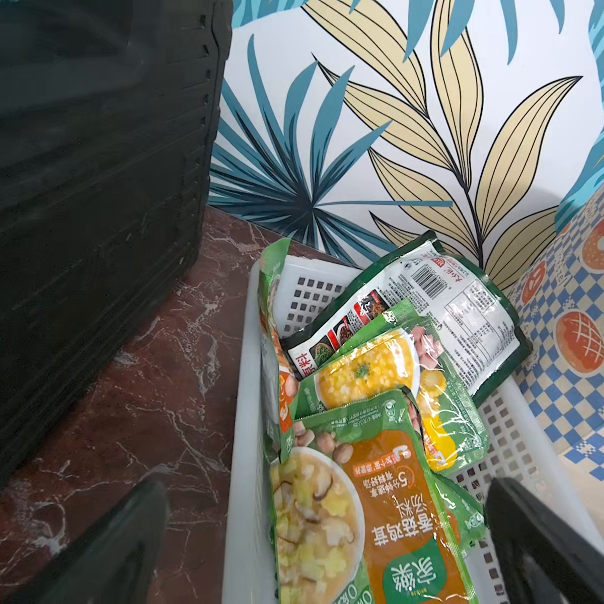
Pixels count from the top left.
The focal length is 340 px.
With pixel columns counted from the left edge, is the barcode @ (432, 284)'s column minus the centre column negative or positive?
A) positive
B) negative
A
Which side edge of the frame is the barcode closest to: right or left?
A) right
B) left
A
